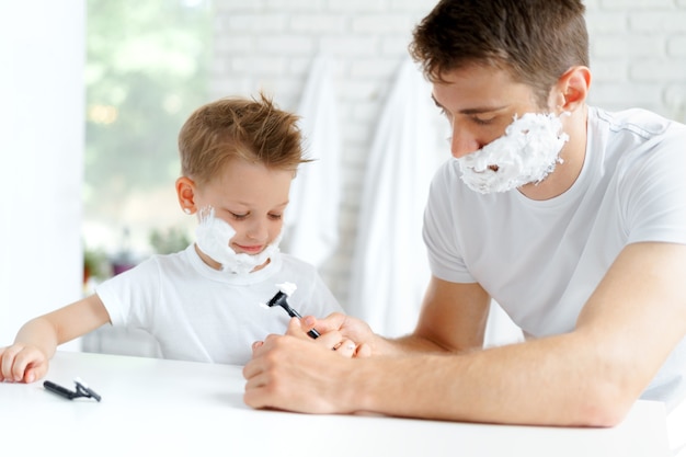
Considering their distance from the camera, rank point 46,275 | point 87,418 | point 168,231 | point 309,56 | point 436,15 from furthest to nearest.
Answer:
point 168,231, point 309,56, point 46,275, point 436,15, point 87,418

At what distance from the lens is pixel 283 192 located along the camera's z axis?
1441 mm

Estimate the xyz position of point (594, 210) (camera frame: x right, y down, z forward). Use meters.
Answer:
(0.41, -0.03, 1.34)

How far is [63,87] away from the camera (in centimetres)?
221

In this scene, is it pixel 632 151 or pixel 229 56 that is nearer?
pixel 632 151

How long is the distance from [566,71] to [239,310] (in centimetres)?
70

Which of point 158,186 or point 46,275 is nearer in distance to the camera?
point 46,275

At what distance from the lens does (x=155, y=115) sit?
142 inches

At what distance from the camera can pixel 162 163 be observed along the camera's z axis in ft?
11.9

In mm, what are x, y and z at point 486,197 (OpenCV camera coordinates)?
(254, -54, 1464)

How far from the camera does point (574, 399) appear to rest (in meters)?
0.90

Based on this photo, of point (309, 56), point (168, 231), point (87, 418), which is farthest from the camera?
point (168, 231)

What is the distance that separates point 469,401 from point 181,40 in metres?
2.97

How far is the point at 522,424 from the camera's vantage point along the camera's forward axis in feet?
2.99

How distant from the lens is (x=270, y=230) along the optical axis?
1.45 meters

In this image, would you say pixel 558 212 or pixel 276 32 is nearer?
pixel 558 212

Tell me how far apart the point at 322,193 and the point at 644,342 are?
1959 millimetres

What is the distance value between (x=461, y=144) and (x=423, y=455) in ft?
1.85

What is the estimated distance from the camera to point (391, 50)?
2850mm

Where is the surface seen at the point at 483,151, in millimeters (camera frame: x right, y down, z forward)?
(212, -116, 1243)

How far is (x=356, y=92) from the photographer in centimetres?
289

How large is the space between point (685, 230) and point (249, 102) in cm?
81

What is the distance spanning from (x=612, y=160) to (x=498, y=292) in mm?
327
